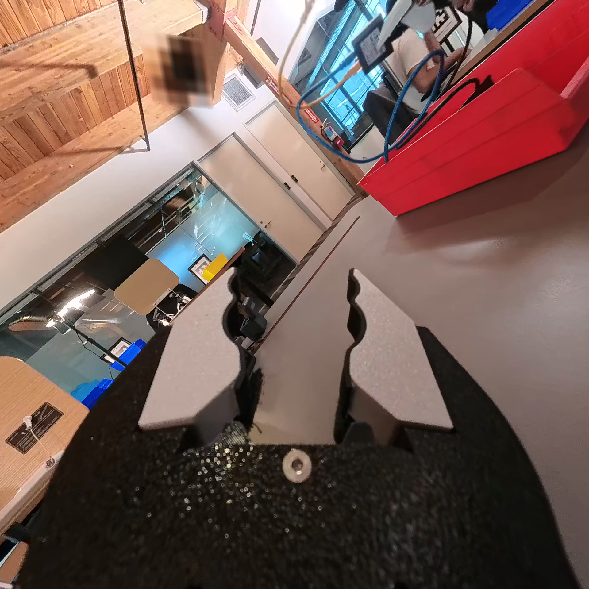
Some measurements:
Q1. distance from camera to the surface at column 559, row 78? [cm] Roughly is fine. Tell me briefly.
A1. 34 cm, roughly.

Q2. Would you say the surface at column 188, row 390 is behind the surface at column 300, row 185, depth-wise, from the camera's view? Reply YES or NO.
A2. NO

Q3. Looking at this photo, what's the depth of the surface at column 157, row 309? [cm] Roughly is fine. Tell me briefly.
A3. Somewhere near 198 cm.

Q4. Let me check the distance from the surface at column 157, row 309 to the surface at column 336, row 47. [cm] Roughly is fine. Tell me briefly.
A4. Roughly 531 cm.

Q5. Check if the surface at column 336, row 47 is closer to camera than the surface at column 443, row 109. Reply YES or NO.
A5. NO

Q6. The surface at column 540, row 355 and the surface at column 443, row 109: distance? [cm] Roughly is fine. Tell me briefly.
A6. It's about 53 cm.

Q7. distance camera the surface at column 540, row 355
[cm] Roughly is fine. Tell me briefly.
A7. 15 cm from the camera.

